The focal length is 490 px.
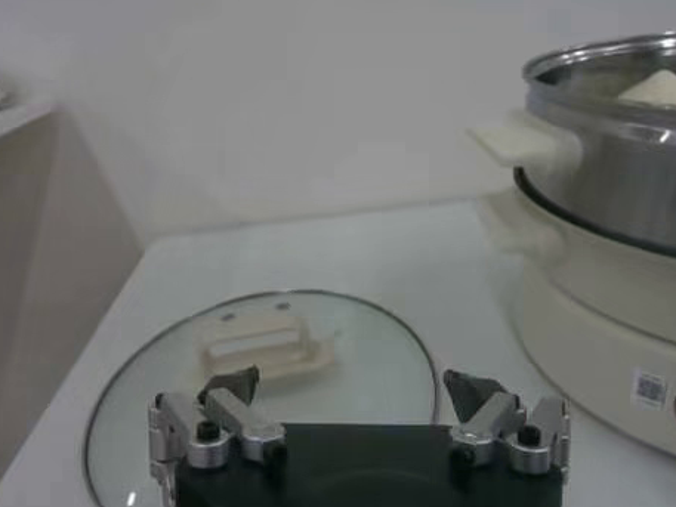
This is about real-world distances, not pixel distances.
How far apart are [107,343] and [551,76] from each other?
1.539 ft

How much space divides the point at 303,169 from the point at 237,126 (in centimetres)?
10.1

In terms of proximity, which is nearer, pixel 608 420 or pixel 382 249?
pixel 608 420

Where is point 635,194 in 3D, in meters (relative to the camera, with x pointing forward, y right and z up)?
(0.250, 0.153, 0.030)

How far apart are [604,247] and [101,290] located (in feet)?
2.259

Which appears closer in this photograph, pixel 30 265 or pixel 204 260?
pixel 204 260

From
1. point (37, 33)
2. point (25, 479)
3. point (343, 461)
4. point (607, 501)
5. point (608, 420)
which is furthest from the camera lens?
point (37, 33)

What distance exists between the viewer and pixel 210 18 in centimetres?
56.5

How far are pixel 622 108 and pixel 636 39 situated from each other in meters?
0.226

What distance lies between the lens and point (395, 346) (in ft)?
1.407

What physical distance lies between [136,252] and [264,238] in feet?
0.680

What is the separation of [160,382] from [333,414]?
0.159 meters

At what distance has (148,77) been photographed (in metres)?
0.594

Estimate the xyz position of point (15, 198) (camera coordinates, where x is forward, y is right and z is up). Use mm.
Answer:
(662, -443, 75)

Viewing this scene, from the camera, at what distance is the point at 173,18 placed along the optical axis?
56.4cm

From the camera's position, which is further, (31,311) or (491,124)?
(31,311)

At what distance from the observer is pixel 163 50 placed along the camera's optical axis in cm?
58.0

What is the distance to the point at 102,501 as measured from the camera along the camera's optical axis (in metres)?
0.322

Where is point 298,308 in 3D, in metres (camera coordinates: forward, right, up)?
(0.492, -0.040, -0.055)

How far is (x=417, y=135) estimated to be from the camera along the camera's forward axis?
63.3cm

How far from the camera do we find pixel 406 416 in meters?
0.361

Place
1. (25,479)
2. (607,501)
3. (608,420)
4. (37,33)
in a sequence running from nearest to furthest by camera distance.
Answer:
(607,501) → (608,420) → (25,479) → (37,33)

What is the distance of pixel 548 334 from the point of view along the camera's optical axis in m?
0.354
